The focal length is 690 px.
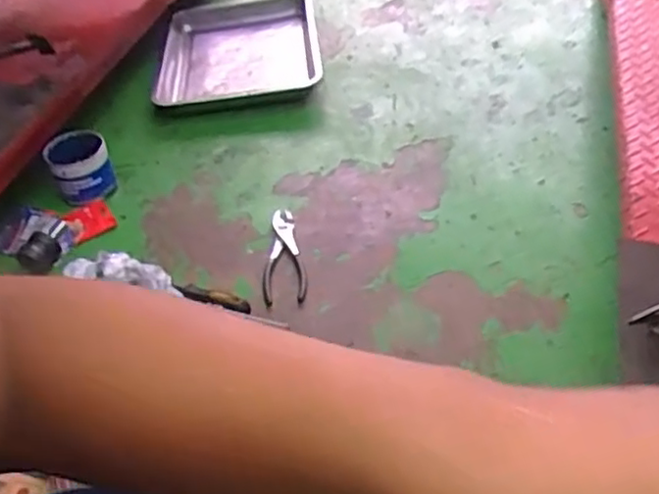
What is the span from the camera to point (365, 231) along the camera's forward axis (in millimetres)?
1137

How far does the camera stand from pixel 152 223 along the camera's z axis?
121.8 cm

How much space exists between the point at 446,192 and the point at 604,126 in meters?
0.33

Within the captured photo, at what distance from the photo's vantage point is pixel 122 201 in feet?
4.06

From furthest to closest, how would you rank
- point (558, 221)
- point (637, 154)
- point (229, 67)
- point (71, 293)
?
point (229, 67) > point (558, 221) > point (637, 154) > point (71, 293)

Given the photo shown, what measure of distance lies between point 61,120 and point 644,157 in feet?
3.37

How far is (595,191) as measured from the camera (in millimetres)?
1155

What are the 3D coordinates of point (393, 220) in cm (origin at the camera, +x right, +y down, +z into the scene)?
(10.7, -4.5, 114.7)

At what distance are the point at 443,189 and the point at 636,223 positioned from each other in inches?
14.39

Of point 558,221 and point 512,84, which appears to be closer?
point 558,221

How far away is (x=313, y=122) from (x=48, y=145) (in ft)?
1.60

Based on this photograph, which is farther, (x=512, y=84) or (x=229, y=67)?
(x=229, y=67)

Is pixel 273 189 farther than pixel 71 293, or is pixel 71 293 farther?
pixel 273 189

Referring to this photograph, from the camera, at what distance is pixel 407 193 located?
46.39 inches

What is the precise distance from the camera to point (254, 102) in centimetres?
139.4

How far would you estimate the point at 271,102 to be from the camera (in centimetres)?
139.2

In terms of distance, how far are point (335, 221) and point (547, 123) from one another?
448 mm

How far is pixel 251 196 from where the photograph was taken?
1.21 metres

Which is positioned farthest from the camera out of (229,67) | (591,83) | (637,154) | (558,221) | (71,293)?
(229,67)

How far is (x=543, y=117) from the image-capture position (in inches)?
50.79

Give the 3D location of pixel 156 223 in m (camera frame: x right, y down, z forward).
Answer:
(-0.306, -0.041, 1.218)

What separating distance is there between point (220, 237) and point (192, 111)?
36.9 centimetres

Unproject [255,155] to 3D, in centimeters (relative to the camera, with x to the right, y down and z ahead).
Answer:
(-14.4, -17.8, 134.1)
